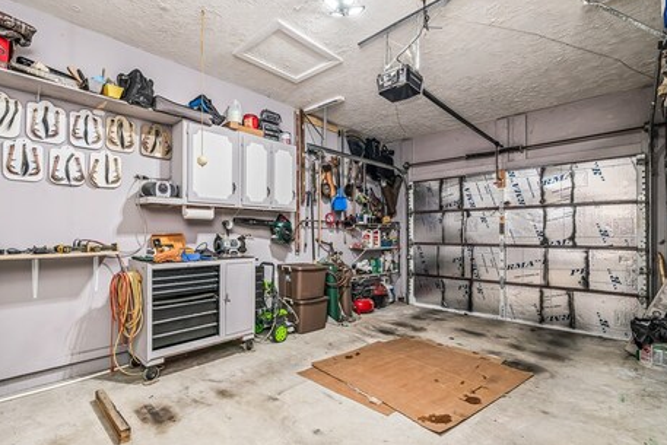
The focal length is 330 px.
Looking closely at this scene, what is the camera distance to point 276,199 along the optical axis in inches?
160

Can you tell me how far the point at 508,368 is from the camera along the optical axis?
3427 mm

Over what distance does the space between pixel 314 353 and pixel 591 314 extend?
397 cm

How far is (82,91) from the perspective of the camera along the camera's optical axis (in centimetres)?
243

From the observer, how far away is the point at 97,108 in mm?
2756

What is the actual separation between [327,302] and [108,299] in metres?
2.80

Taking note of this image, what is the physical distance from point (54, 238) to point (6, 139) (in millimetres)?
861

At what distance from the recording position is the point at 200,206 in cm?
326

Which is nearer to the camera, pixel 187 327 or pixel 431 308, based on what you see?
pixel 187 327

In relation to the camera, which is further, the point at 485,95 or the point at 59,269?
the point at 485,95

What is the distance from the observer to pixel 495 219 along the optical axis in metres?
5.69

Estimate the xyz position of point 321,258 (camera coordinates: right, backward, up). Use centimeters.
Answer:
(-25, -529, -59)

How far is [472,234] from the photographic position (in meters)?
5.88

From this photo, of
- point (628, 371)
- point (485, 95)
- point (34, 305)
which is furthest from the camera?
point (485, 95)

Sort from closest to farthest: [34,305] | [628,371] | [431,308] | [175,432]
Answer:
[175,432] < [34,305] < [628,371] < [431,308]

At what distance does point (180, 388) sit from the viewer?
8.32 feet

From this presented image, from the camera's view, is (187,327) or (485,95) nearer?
(187,327)

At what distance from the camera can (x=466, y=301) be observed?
594 centimetres

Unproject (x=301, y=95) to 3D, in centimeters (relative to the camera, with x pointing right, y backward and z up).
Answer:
(-48, -440, 170)

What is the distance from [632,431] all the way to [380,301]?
3.63m

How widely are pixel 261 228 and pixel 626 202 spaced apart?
187 inches

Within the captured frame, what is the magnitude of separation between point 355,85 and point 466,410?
3508mm

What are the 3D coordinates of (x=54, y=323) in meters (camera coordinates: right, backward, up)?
(-2.41, -2.52, -0.87)
